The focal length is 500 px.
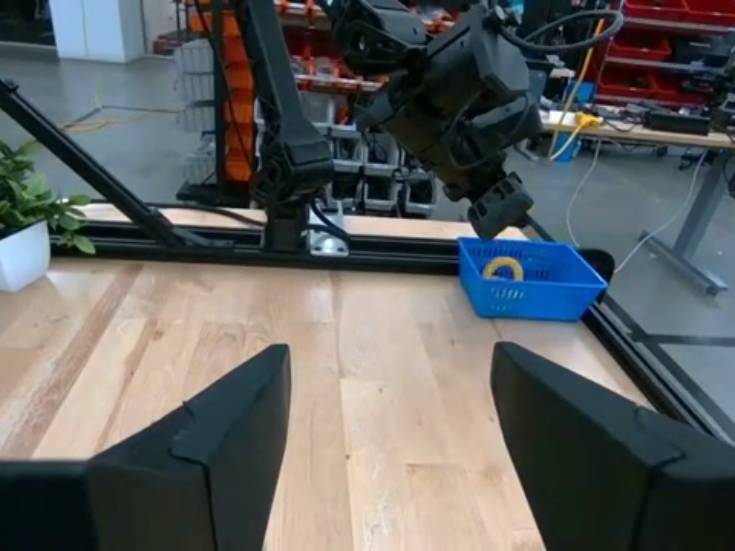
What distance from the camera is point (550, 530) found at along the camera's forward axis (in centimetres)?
8.3

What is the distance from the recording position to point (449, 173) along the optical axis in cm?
48.3

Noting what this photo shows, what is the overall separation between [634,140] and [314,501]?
228.4cm

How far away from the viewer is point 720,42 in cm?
393.8

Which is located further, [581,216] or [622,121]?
[581,216]

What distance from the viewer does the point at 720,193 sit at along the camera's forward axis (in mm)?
2646

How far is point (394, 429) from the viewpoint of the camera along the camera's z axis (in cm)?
41.8

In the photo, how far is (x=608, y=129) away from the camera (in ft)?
7.053

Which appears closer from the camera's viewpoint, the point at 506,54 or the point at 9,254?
the point at 506,54

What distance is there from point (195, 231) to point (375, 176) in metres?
1.668

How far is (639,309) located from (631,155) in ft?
9.902

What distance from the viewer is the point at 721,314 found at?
7.917 ft

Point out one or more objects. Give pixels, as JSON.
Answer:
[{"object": "keychain", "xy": [501, 268]}]

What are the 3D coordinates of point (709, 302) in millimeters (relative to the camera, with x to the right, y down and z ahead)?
(1678, 133, 2506)

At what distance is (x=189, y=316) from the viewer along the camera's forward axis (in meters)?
0.524

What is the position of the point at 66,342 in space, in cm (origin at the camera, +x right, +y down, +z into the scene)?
(-29.3, 6.5, 46.3)

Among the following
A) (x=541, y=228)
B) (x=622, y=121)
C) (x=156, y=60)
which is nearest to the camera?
(x=622, y=121)

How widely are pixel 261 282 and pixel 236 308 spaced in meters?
0.064
